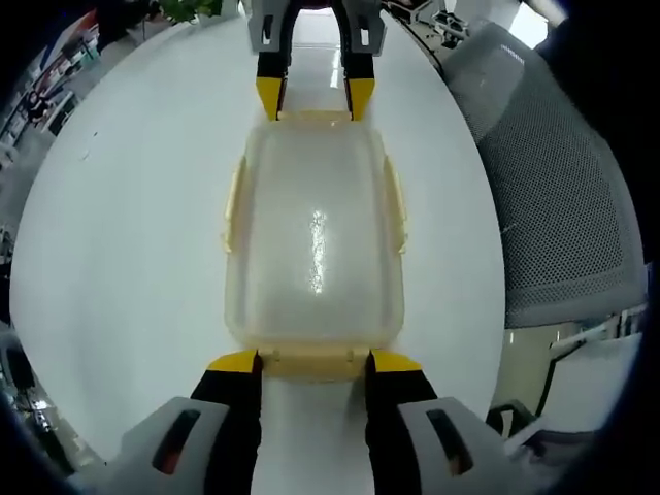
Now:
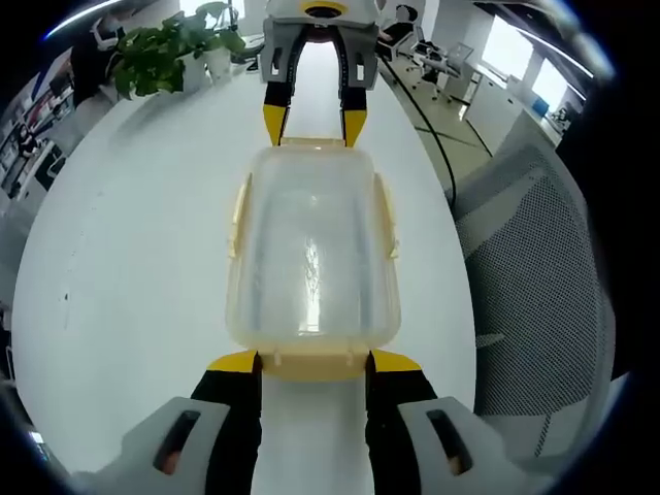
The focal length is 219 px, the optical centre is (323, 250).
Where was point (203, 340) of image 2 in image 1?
[234, 95]
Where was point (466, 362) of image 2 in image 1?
[464, 137]
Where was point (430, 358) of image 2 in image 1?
[427, 118]
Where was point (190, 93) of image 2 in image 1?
[225, 19]
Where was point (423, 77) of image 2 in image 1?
[443, 44]
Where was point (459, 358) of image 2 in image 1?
[456, 131]
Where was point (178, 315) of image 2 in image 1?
[216, 89]
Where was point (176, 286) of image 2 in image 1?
[219, 79]
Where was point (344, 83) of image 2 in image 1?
moved
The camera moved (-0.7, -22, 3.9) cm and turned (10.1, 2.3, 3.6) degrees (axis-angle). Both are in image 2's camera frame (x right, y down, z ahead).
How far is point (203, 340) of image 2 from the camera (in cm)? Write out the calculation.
In image 1: (234, 95)
Lens distortion: too large to triangulate
Depth ~ 17.2 cm
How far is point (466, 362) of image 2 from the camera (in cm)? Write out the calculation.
In image 1: (464, 137)
Lens distortion: too large to triangulate
Depth ~ 17.1 cm
